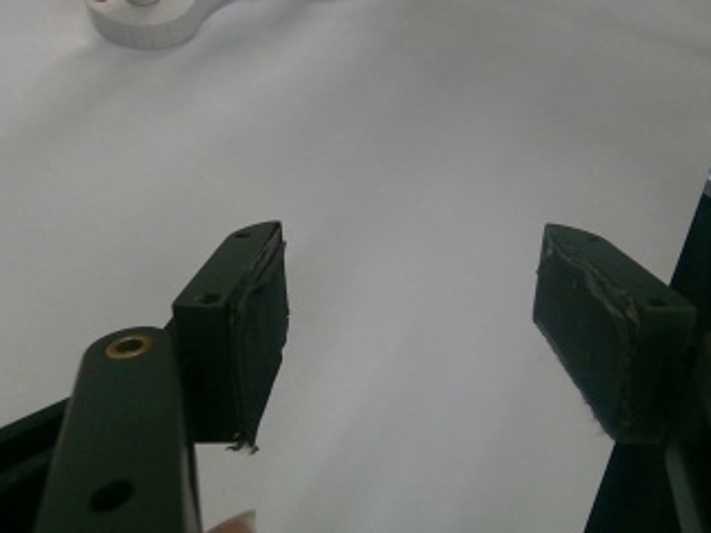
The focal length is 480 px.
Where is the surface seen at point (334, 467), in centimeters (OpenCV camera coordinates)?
(-0.8, 7.9, 19.0)

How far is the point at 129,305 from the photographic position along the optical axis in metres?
0.21

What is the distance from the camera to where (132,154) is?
0.24 m

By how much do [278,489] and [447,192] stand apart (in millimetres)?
165

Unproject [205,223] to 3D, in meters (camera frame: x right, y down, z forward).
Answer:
(-0.069, -0.020, 0.229)

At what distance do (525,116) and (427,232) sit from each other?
0.372ft

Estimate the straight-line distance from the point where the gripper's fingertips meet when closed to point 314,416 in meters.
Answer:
0.12

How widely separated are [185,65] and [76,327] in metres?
0.15

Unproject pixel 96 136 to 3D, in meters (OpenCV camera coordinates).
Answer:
(-0.126, -0.063, 0.241)

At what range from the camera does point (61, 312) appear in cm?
20.2

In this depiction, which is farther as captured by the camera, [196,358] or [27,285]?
[27,285]

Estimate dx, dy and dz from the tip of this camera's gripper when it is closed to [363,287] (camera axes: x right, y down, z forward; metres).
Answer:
(-0.007, 0.014, 0.118)

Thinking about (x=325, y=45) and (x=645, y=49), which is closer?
(x=325, y=45)

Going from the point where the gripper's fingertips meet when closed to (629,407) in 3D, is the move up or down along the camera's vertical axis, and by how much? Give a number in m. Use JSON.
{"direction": "down", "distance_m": 0.028}

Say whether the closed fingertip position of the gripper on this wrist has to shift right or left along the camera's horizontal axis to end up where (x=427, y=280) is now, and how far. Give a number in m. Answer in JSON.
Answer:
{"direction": "right", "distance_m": 0.024}

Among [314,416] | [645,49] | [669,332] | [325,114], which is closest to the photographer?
[669,332]

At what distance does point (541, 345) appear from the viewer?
22.6 centimetres

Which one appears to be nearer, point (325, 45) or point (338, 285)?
point (338, 285)

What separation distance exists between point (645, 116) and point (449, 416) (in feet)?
0.82

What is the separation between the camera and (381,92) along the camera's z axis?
284 mm

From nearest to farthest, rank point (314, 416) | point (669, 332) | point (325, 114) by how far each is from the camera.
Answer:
point (669, 332) → point (314, 416) → point (325, 114)

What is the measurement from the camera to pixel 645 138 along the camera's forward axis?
0.992ft

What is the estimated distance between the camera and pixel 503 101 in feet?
0.97

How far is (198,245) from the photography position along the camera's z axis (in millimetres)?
223

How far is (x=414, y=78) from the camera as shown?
0.29 meters

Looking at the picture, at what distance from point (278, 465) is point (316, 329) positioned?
0.06m

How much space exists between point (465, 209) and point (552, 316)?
162 mm
